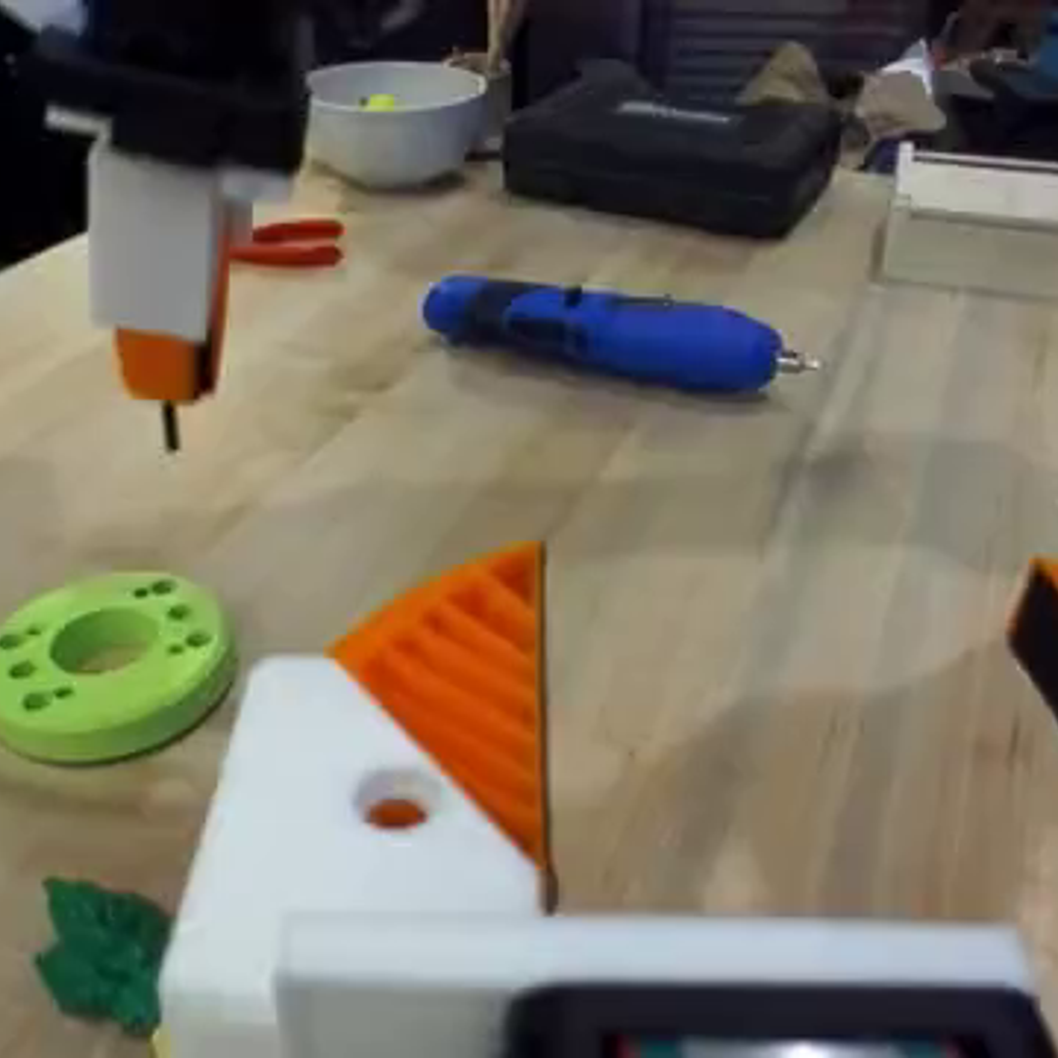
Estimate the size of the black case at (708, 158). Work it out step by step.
Real size: about 24.6 cm
Opposite edges: (509, 126), (828, 178)
Size in the image = sqrt((828 - 509)^2 + (178 - 126)^2) = 323 px
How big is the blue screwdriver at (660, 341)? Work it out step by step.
Real size: about 22.7 cm
Opposite edges: (427, 302), (816, 367)
Size in the image = sqrt((816 - 427)^2 + (367 - 302)^2) = 394 px
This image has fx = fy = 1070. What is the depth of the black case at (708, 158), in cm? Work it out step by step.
Distance = focal length * real size / size in the image = 1070 * 24.6 / 323 = 81.5 cm
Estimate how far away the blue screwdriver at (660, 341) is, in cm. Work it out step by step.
Distance = focal length * real size / size in the image = 1070 * 22.7 / 394 = 61.6 cm
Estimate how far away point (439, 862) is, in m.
0.125
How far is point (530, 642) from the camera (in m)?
0.169
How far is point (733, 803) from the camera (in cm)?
36.5
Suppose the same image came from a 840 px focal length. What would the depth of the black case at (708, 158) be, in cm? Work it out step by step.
Distance = focal length * real size / size in the image = 840 * 24.6 / 323 = 64.0 cm
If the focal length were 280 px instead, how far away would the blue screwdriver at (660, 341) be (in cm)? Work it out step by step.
Distance = focal length * real size / size in the image = 280 * 22.7 / 394 = 16.1 cm
